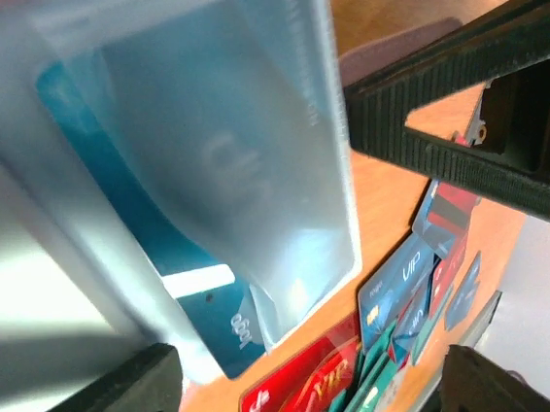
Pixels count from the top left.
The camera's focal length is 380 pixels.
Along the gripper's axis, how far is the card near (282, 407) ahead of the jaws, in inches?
1.8
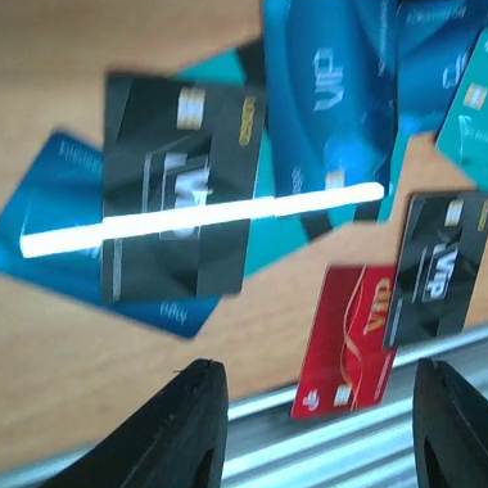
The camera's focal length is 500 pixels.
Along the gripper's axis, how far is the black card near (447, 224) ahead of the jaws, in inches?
5.8
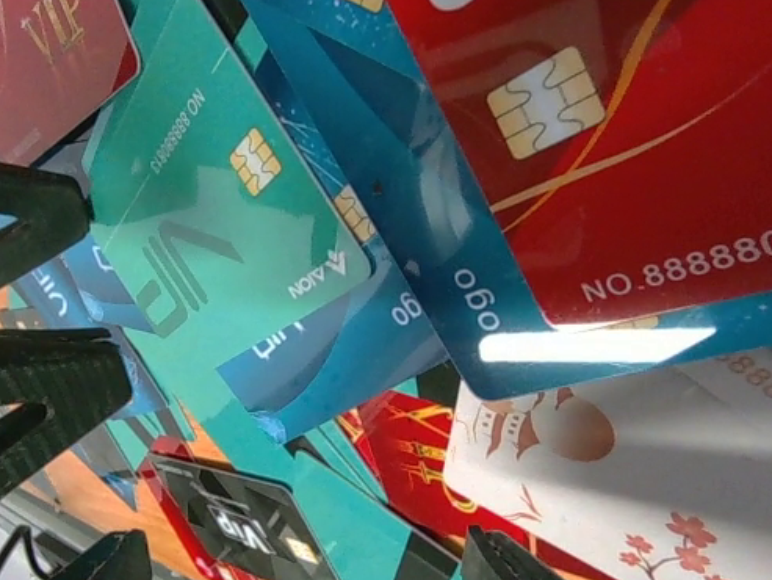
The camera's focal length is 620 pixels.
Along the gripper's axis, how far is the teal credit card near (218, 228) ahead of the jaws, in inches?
1.9
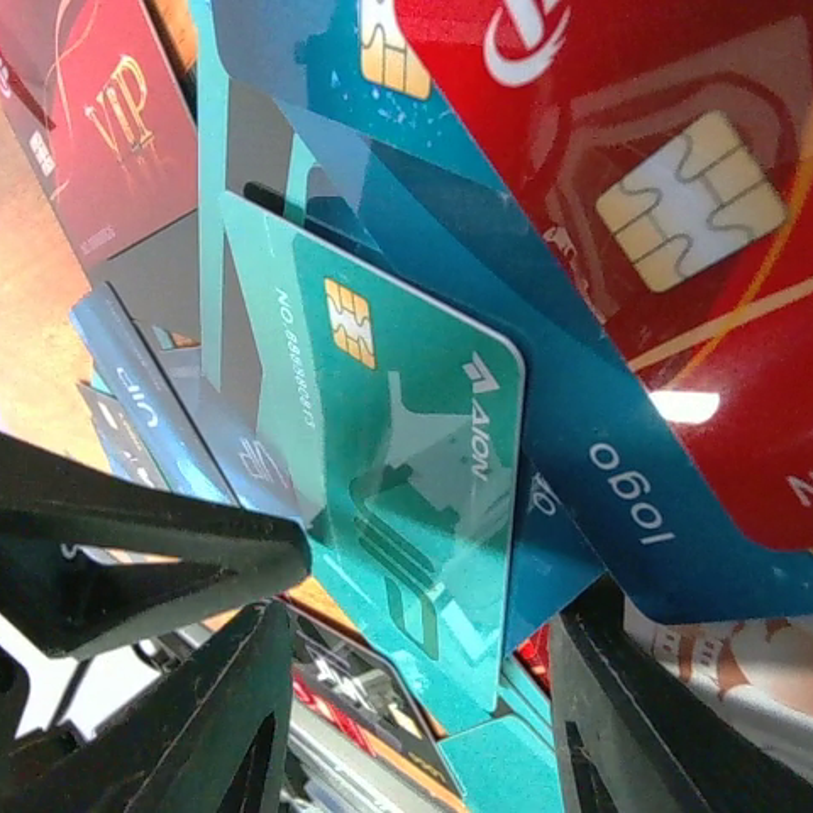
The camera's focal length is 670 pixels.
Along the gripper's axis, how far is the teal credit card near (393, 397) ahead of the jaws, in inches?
0.4
